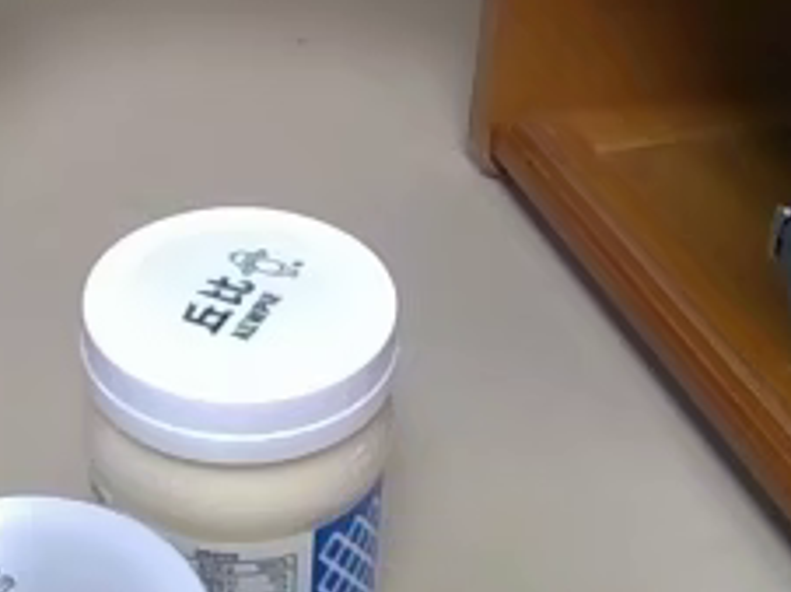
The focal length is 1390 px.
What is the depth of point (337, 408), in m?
0.233
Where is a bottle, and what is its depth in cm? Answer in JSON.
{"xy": [239, 327], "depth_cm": 24.1}
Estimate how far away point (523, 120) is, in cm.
43.1
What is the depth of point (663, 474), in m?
0.346
